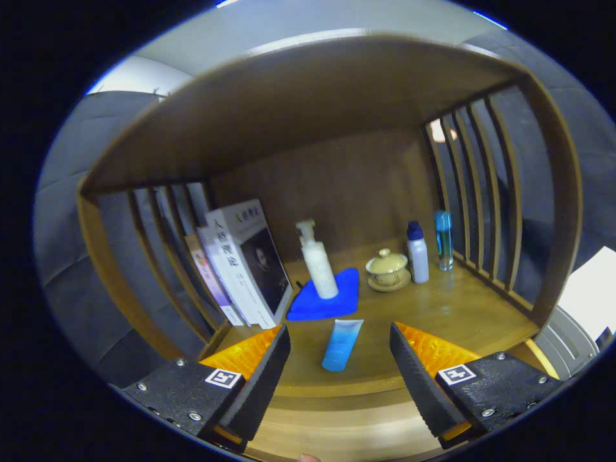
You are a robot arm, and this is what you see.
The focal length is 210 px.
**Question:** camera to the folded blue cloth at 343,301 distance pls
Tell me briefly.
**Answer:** The camera sees the folded blue cloth at 343,301 at a depth of 35.8 centimetres.

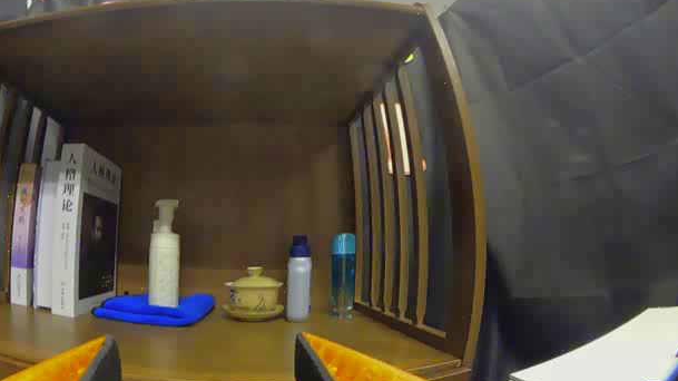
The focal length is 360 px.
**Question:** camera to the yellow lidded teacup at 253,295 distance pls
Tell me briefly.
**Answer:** The camera sees the yellow lidded teacup at 253,295 at a depth of 46.1 centimetres.

